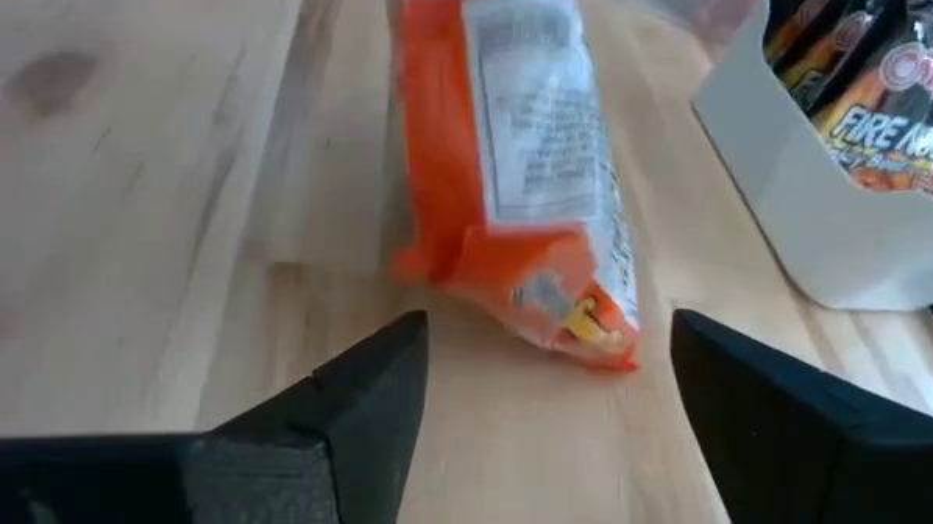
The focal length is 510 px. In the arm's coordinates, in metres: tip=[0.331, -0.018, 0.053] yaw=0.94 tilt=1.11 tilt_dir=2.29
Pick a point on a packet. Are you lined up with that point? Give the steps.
Packet: pixel (521, 242)
Where the gripper would land, going straight down: (456, 431)
Gap right in the image ~ -0.013 m (as if seen from straight overhead; perspective puts the point's pixel right of the landing spot)
Gap up in the image ~ 0.011 m
Image right, in the arm's axes = (cos(yaw), sin(yaw)) = (cos(0.94), sin(0.94)) = (0.590, 0.808)
Image up, in the arm's axes = (-sin(yaw), cos(yaw)) = (-0.808, 0.590)
Move = gap right * image right + gap up * image up = -0.013 * (0.590, 0.808) + 0.011 * (-0.808, 0.590) = (-0.017, -0.004) m
New position = tip + move = (0.331, -0.018) + (-0.017, -0.004) = (0.314, -0.022) m
Distance to move = sqrt((-0.017)**2 + (-0.004)**2) = 0.017 m
Lined up (within 0.02 m)? 0.017 < 0.02, so yes
